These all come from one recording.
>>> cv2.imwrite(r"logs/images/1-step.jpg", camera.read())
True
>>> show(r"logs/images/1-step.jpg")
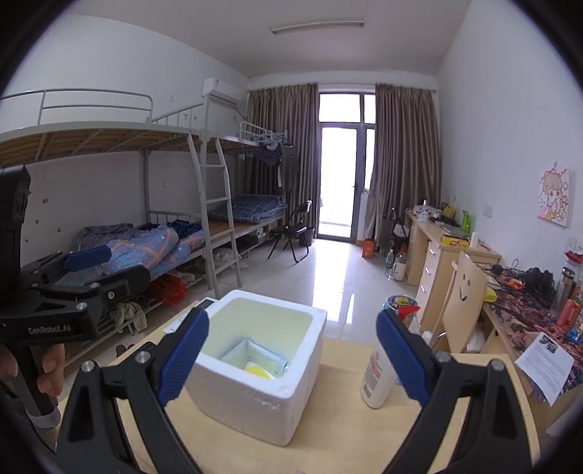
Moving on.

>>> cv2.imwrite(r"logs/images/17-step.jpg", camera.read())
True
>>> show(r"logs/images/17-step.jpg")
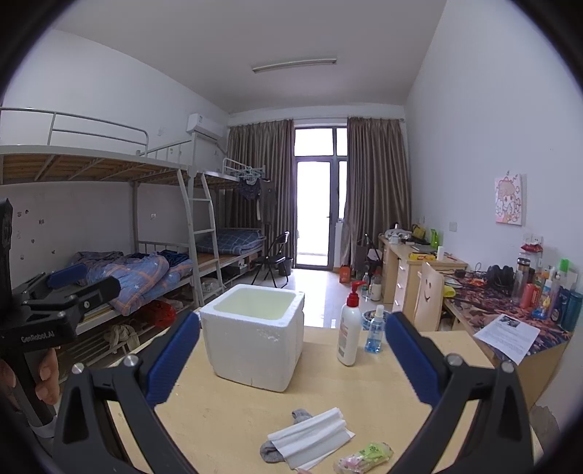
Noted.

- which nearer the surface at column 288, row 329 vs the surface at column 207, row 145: The surface at column 288, row 329
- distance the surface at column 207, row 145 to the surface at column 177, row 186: 1.03 m
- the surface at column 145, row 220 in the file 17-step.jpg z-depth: 2.39 m
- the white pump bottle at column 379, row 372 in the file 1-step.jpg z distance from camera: 0.28 m
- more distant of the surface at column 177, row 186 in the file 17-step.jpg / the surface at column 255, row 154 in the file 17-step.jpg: The surface at column 255, row 154 in the file 17-step.jpg
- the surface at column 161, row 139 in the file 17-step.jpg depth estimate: 2.43 m
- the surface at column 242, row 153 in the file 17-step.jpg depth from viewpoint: 3.91 m
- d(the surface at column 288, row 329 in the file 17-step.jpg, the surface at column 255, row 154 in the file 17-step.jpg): 4.00 m
